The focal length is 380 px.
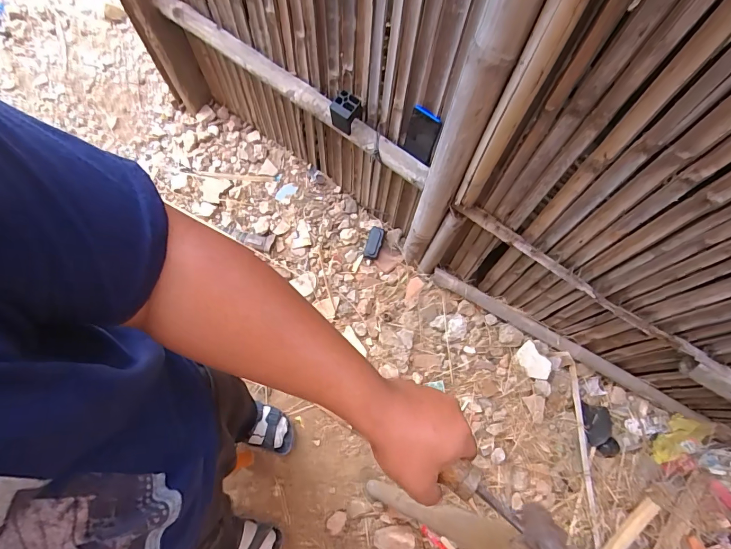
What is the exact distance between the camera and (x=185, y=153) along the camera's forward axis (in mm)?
1440

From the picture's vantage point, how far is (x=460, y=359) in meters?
1.231

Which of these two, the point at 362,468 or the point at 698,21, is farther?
the point at 362,468

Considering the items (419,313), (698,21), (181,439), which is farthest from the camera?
(419,313)

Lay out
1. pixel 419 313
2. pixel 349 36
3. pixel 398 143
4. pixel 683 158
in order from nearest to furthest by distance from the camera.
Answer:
pixel 683 158 → pixel 349 36 → pixel 398 143 → pixel 419 313

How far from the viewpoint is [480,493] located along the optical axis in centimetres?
33.5

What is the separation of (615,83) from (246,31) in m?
0.888

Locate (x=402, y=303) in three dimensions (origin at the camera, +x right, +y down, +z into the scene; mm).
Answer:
(124, 97, 1273)

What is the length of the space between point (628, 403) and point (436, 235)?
86.7 cm

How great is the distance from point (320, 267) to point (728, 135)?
1021mm

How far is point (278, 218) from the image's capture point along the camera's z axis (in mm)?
1324

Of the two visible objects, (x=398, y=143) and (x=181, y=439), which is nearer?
(x=181, y=439)

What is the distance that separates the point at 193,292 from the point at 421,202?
794mm

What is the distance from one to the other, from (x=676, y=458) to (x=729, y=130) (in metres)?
1.106

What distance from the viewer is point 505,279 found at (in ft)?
3.885

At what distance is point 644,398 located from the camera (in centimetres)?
125.4

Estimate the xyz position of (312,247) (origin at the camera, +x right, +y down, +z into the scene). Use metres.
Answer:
(-0.183, -0.092, 1.319)

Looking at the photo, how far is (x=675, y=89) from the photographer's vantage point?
1.831 feet

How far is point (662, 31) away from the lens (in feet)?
1.690

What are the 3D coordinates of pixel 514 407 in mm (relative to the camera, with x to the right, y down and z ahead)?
(464, 413, 1195)

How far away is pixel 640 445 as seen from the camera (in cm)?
121.5

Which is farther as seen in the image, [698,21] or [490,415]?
[490,415]

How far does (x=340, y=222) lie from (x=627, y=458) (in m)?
1.185
